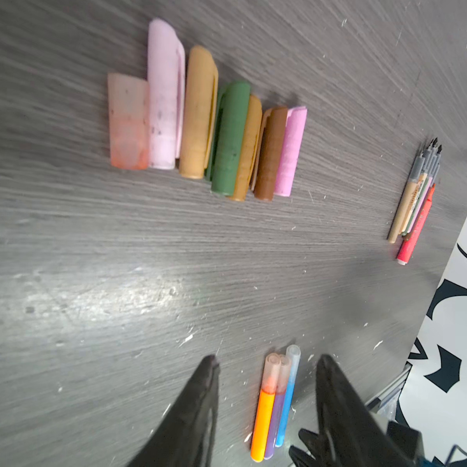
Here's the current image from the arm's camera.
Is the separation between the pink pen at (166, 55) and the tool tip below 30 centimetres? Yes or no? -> Yes
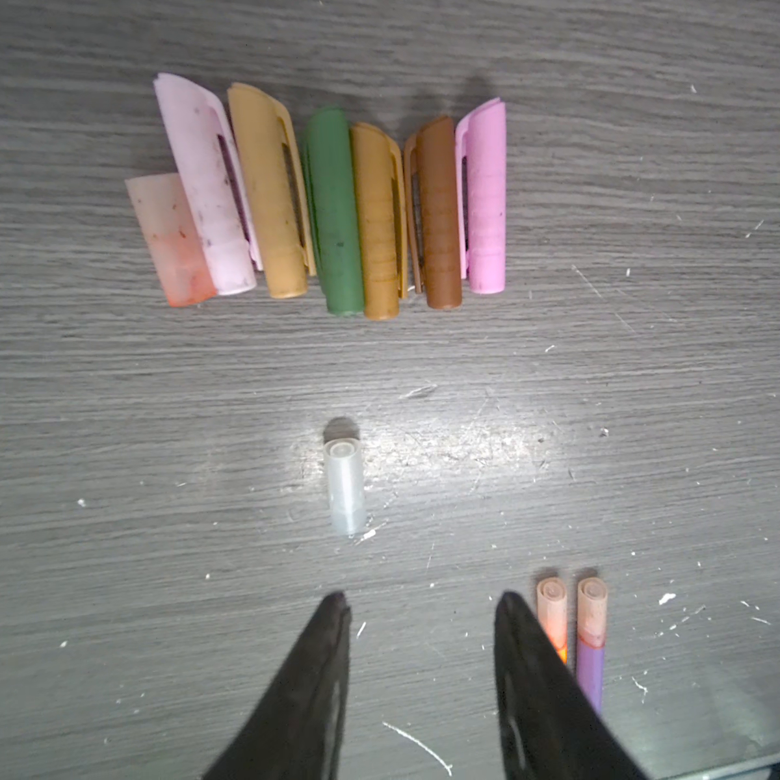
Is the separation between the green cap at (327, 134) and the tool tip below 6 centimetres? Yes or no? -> No
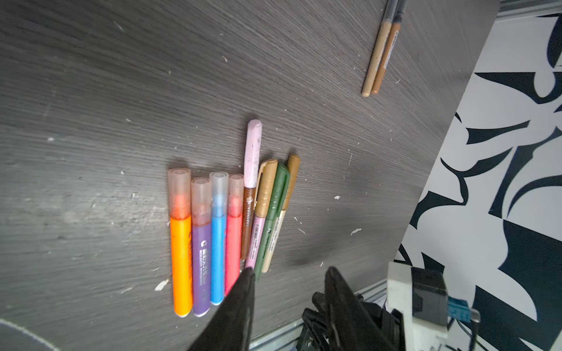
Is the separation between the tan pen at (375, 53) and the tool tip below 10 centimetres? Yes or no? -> No
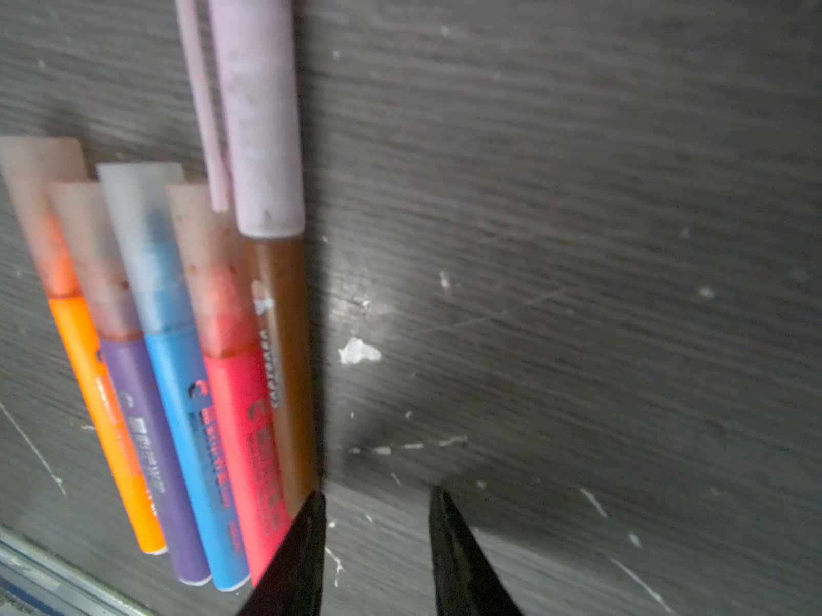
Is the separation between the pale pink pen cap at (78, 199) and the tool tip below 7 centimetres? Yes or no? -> No
